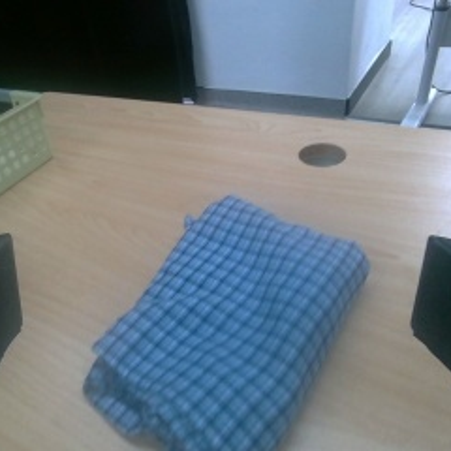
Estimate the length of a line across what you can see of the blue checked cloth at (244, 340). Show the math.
True size ≈ 12.3 cm
Edges: (147, 291), (312, 375)
Size in pixels = √((312 - 147)² + (375 - 291)²) = 185 px
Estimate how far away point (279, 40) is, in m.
1.626
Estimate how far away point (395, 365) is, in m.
0.252
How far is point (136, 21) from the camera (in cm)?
138.2
